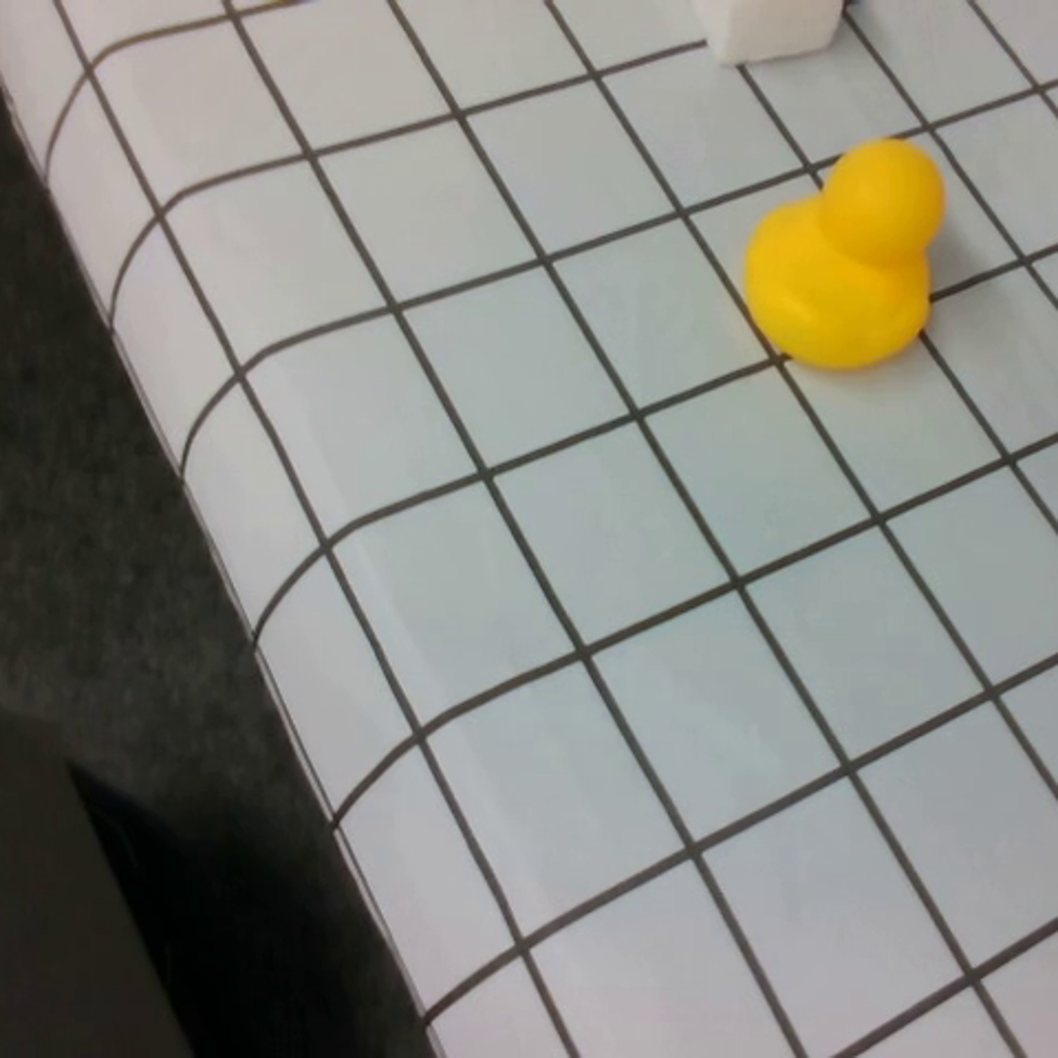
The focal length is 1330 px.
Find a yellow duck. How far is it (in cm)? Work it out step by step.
Location: (851, 261)
Edge pixels: (825, 369), (856, 148)
Size in pixels = √((856 - 825)² + (369 - 148)²) = 223 px
True size ≈ 6.3 cm
Distance = focal length × true size / size in pixels = 1330 × 6.3 / 223 = 37.6 cm
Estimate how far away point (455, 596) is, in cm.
35.1
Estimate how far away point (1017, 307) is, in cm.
43.0
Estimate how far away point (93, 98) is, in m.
0.398
